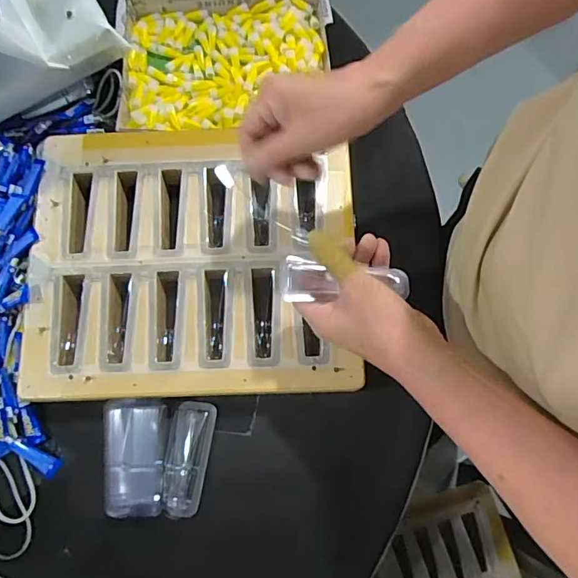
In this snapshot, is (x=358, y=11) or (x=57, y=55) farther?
(x=358, y=11)

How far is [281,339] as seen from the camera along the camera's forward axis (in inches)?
18.72

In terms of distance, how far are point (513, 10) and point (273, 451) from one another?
430mm

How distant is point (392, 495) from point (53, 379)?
35.3 centimetres

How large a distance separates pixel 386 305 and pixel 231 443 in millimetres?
239

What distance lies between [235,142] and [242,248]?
0.12 m

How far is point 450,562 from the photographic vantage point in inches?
30.61

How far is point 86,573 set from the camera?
0.45 metres

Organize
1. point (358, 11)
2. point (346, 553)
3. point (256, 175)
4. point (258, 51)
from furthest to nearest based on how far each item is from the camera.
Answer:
point (358, 11) > point (258, 51) > point (346, 553) > point (256, 175)

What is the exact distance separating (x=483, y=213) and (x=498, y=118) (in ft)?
1.14

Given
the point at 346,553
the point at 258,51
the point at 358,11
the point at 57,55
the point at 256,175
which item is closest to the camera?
the point at 256,175

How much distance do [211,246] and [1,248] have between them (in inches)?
8.47

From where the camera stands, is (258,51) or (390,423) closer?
(390,423)

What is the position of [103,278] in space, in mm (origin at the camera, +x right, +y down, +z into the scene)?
(-193, -11, 499)

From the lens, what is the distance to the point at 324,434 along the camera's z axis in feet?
1.63

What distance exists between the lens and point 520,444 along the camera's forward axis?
1.023 feet

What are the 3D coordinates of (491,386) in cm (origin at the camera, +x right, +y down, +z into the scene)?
(14.5, 6.9, 34.1)

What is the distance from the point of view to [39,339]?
0.48m

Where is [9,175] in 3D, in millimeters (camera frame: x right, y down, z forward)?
(-304, -123, 523)

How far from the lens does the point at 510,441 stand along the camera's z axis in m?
0.31

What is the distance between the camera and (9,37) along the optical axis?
47.7cm

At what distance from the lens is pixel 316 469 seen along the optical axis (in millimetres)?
488

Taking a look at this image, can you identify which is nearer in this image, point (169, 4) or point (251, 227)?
point (251, 227)
